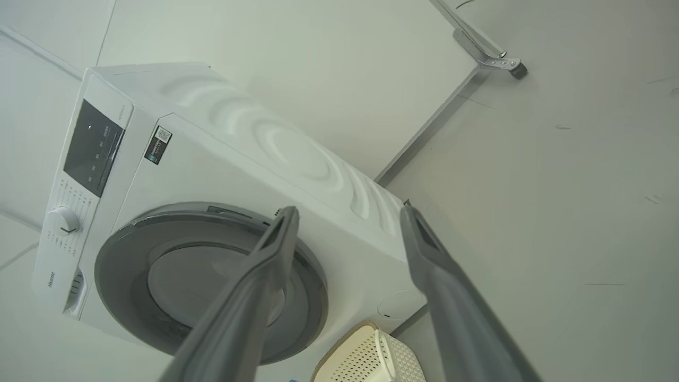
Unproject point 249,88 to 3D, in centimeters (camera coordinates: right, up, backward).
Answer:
(-31.0, 42.2, -91.2)

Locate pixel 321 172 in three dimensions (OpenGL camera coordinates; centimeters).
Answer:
(-4.4, 9.4, -66.4)

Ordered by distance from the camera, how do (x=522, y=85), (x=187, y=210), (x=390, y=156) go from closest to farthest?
(x=187, y=210) → (x=522, y=85) → (x=390, y=156)

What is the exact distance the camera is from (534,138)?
671mm

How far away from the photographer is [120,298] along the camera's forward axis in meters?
0.544

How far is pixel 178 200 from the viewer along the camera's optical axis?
46.5 centimetres

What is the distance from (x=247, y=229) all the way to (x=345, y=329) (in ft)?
1.284

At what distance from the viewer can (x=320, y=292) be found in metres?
0.546

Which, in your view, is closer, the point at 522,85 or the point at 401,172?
the point at 522,85

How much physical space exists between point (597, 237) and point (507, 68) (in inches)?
25.20

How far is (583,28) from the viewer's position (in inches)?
28.20

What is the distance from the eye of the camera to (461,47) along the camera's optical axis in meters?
0.914

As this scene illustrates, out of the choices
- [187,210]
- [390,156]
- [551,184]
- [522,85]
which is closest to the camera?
[187,210]

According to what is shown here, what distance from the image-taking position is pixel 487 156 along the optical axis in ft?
2.545

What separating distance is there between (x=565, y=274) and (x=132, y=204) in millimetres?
783

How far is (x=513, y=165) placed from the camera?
2.242 feet

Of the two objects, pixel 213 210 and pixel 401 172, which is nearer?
pixel 213 210

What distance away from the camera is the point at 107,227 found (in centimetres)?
47.6

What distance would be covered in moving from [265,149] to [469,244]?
1.784 ft

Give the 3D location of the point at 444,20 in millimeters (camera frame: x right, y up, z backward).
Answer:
(357, 636, -866)

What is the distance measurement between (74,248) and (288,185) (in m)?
0.432

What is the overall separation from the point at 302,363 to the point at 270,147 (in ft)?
1.965

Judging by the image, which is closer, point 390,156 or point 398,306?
point 398,306
